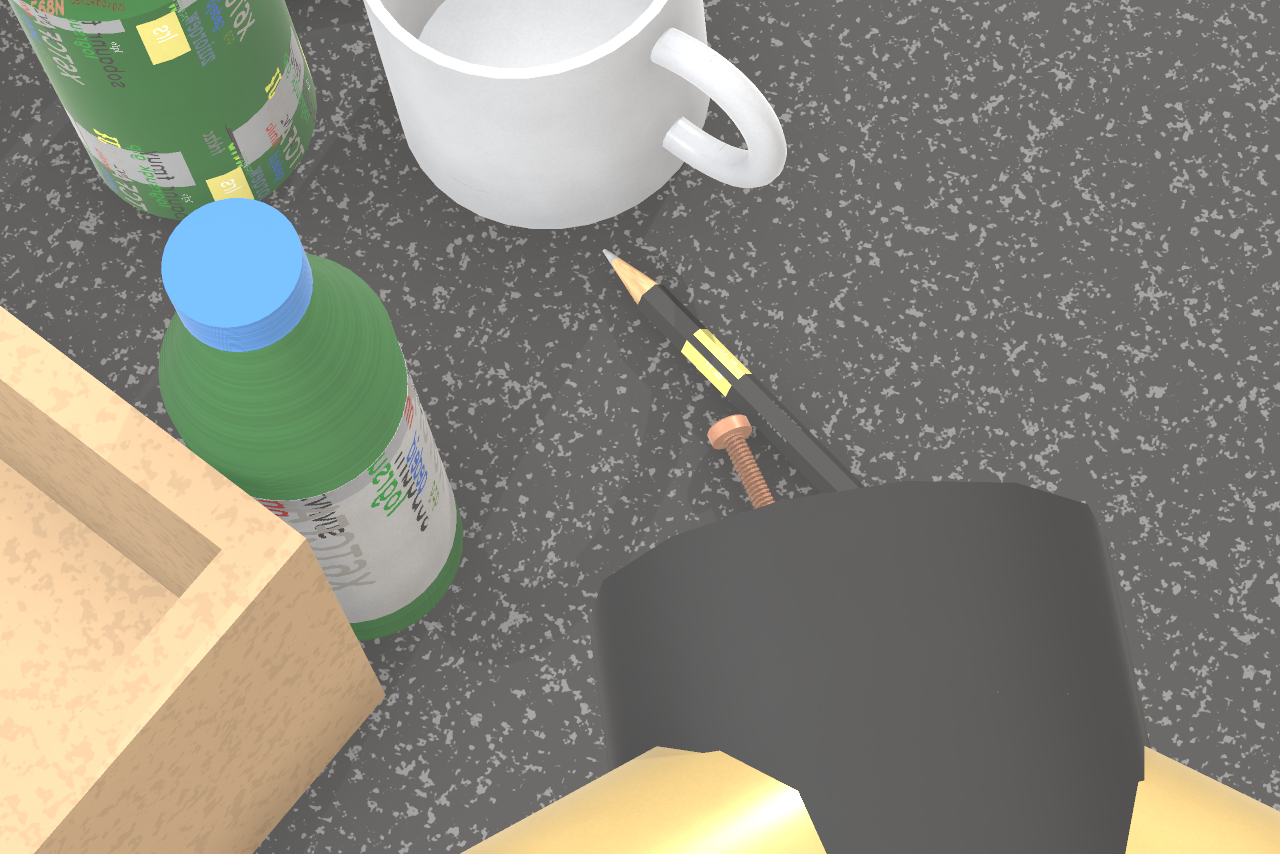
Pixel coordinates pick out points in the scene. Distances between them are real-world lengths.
The segment joining the point at <583, 87> and the point at <770, 730> has a length of 26.1cm.
The pencil at <735, 381> and the mug at <568, 111> are 8.6cm apart.
From the viewpoint of this photo, the mug at <568, 111> is 77.7cm away.
The distance from the point at <1190, 403> to the bottle at <308, 408> is 25.4cm.
